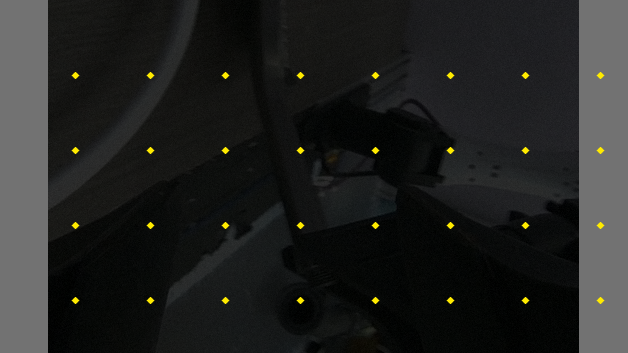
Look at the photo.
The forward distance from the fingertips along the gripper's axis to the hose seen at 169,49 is 120 mm.
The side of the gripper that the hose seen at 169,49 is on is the left.
